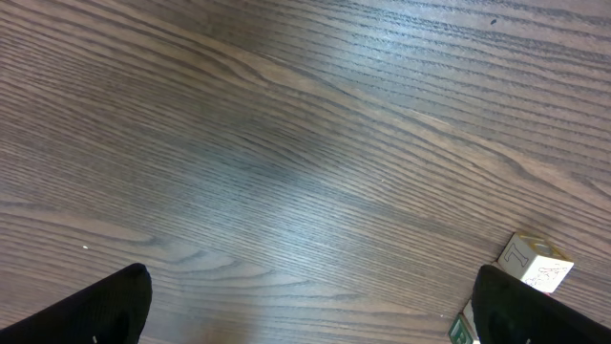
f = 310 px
* **sideways offset of the pale block at [531, 259] from fingertips:** 167 mm to the right
* **fingertip plane to the pale block at [531, 259]:** 106 mm
